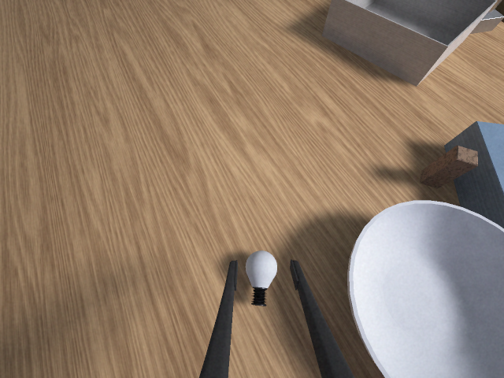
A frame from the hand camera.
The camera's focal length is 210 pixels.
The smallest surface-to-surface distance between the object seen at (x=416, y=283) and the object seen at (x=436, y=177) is 49 millimeters.
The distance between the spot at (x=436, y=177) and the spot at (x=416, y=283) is 117 millimeters.
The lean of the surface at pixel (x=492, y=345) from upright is 53 deg.
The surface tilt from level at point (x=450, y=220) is 64 deg.
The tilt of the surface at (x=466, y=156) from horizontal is 0 deg.
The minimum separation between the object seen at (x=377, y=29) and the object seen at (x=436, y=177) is 154 millimeters.
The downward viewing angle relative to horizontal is 64 deg.
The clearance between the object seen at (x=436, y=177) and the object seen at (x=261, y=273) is 197 millimeters.
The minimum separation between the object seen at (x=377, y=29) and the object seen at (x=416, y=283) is 222 millimeters.
